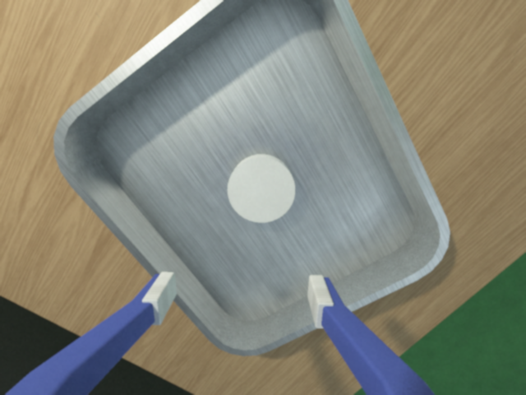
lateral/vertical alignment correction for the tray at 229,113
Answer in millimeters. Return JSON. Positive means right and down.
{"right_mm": -18, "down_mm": -90}
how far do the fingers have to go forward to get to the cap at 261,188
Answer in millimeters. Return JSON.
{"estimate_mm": 92}
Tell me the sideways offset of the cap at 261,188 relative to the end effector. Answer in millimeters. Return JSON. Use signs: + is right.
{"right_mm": 10}
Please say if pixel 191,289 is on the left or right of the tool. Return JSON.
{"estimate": "left"}
